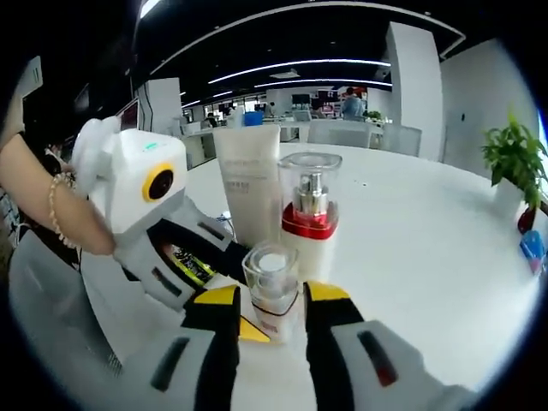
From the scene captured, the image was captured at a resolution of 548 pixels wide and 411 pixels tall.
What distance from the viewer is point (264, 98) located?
4877 millimetres

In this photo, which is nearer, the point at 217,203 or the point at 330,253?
the point at 330,253

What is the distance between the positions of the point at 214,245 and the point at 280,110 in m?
5.615

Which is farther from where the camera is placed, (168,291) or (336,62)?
(336,62)

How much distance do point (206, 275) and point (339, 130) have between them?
1.139 m

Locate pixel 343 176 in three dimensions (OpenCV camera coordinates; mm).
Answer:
(219, -87, 515)

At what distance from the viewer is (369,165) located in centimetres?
60.3

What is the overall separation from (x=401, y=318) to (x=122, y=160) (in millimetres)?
284

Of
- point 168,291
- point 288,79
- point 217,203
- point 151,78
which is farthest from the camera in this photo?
point 288,79

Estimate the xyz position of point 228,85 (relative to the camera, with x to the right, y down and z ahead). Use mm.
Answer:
(-1351, -3691, 4525)

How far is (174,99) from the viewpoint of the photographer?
11.204 ft

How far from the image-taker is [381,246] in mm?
248

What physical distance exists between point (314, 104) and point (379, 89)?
2.412 meters

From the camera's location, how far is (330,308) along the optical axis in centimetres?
7.1

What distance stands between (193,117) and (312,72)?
3.939 meters

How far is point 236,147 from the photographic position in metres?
0.128

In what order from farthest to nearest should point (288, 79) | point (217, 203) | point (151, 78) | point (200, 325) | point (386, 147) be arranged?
point (288, 79)
point (151, 78)
point (386, 147)
point (217, 203)
point (200, 325)

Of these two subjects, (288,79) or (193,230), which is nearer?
(193,230)

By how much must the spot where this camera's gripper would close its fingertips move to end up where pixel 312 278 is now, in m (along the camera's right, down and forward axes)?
(0.021, 0.003, 0.004)

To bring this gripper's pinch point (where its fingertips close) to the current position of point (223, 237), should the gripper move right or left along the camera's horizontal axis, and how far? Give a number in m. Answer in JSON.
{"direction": "left", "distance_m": 0.053}

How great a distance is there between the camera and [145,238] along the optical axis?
0.346 feet

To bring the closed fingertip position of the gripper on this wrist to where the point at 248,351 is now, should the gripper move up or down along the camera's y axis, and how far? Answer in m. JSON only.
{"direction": "down", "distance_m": 0.092}

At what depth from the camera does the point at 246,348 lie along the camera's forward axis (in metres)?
0.139

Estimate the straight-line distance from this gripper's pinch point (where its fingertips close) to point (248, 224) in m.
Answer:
0.055

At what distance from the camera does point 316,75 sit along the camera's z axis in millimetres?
4321

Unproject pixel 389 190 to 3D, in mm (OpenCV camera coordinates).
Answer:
(317, -40, 413)

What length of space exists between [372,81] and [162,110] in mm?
5890
